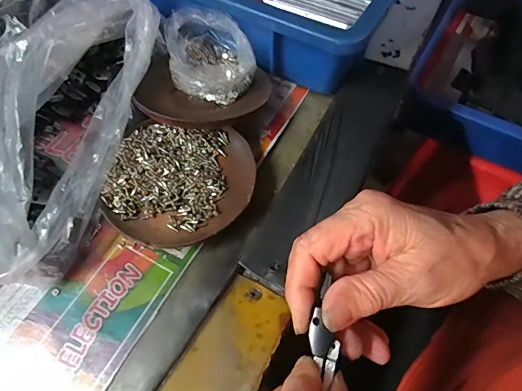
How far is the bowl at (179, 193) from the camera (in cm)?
30.0
